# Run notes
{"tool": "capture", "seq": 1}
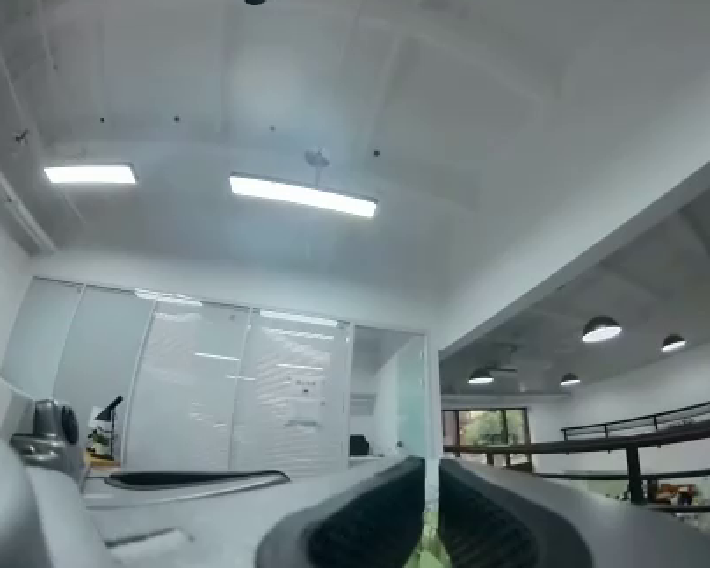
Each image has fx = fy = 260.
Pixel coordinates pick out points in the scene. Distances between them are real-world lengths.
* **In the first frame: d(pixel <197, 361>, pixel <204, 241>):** 1.6 meters.
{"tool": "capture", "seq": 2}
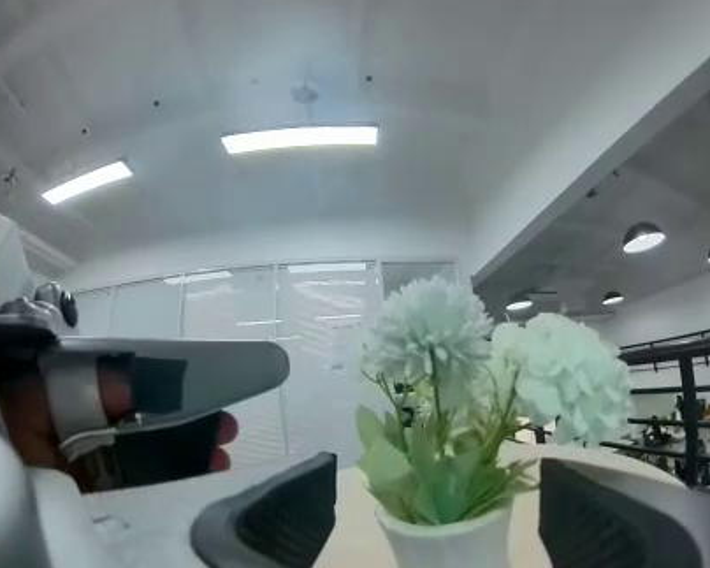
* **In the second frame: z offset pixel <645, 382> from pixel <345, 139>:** 2.0 meters.
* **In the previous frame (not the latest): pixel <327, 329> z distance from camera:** 3.1 meters.
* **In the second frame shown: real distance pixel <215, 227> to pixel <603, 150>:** 4.0 meters.
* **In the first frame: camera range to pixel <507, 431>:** 6.1 meters.
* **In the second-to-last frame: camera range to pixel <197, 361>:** 2.7 meters.
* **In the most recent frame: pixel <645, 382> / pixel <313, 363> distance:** 8.5 meters.
